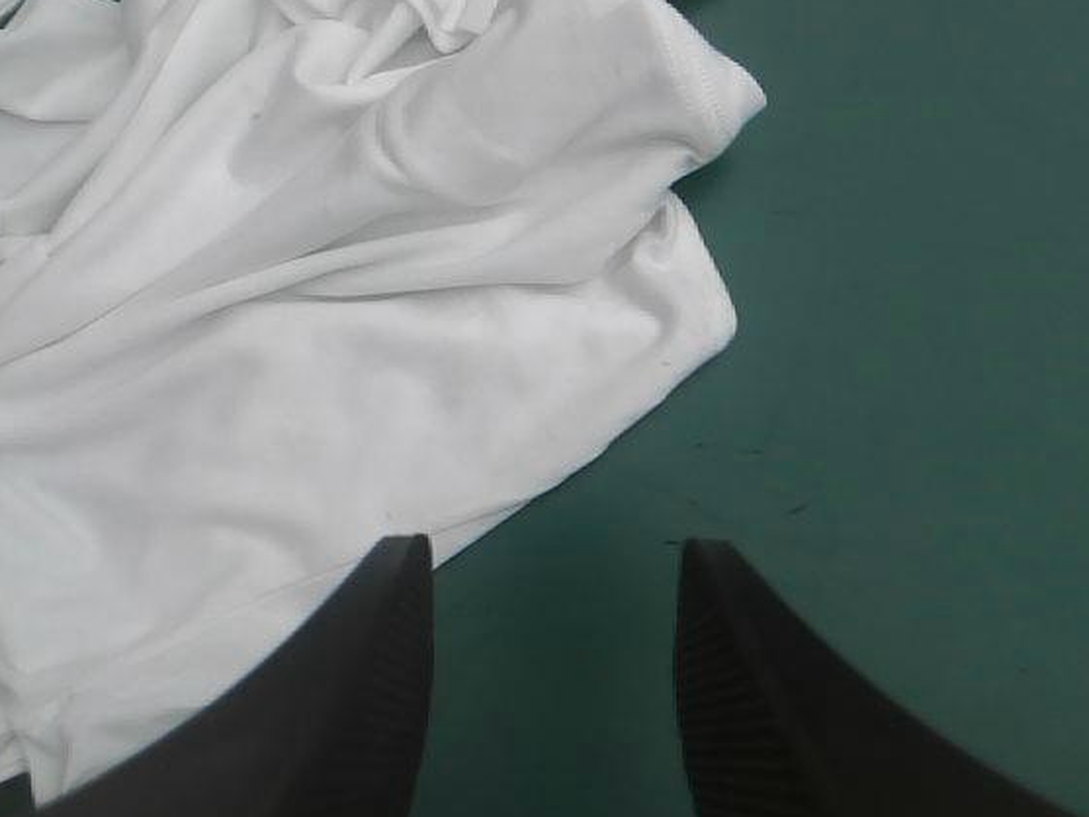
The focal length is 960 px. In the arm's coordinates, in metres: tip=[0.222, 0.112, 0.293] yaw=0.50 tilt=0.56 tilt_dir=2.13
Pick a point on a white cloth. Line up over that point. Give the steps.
White cloth: pixel (325, 282)
Going straight down, the gripper lands at: (565, 569)
Gap right in the picture ~ -0.085 m
Gap up in the picture ~ 0.097 m
Picture right, in the arm's axes = (cos(yaw), sin(yaw)) = (cos(0.50), sin(0.50)) = (0.878, 0.479)
Picture up, in the arm's axes = (-sin(yaw), cos(yaw)) = (-0.479, 0.878)
Move = gap right * picture right + gap up * picture up = -0.085 * (0.878, 0.479) + 0.097 * (-0.479, 0.878) = (-0.121, 0.044) m
Target = tip + move = (0.222, 0.112) + (-0.121, 0.044) = (0.101, 0.156) m
Distance to move = sqrt((-0.121)**2 + 0.044**2) = 0.129 m
Lined up already (within 0.02 m)? 0.129 >= 0.02, so no
